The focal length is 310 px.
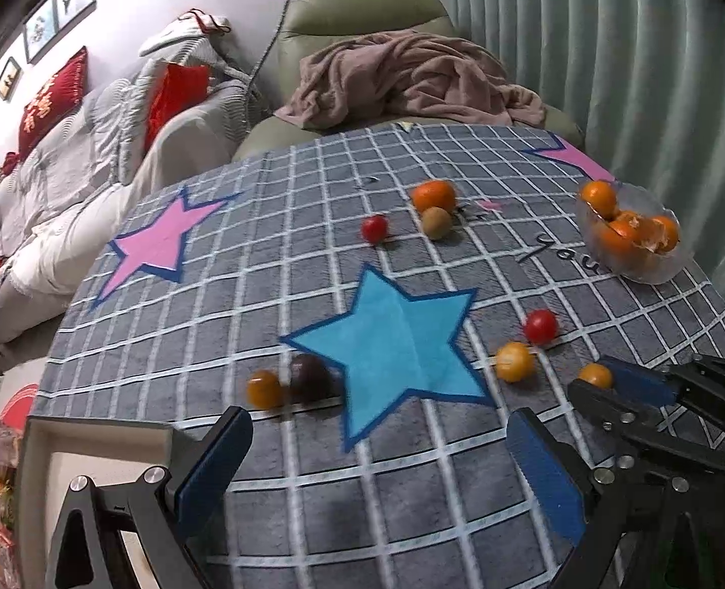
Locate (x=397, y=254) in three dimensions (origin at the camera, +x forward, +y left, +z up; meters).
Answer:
(0.243, -0.027, 0.031)

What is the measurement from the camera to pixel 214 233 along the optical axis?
0.31 metres

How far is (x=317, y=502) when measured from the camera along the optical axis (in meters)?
0.13

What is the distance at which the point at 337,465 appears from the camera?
141mm

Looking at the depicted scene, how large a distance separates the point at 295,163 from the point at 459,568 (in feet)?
1.49

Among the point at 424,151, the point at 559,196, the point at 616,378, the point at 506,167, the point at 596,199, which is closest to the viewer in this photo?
the point at 616,378

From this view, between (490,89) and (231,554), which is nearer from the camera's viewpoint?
(231,554)

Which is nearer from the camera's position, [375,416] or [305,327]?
[375,416]

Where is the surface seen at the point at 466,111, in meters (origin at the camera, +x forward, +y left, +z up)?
(0.660, -0.254, 0.469)

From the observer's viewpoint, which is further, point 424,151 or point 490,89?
point 490,89

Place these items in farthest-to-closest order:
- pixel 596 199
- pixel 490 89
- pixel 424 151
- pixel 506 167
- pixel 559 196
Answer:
pixel 490 89, pixel 424 151, pixel 506 167, pixel 559 196, pixel 596 199

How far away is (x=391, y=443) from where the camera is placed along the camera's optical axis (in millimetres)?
146

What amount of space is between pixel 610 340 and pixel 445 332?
0.12 metres

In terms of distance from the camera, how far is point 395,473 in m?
0.14

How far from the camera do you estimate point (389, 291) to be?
217 millimetres

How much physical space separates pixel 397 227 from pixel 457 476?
0.663 feet

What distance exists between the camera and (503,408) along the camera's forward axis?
5.87 inches

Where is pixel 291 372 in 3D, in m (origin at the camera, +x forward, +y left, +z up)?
(0.161, 0.039, -0.041)

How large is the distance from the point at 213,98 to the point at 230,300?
1.06m

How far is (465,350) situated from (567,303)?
0.09 metres

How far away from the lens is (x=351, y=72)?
644 mm

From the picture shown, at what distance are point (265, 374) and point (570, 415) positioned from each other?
175mm

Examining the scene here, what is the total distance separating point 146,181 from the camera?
0.69 meters
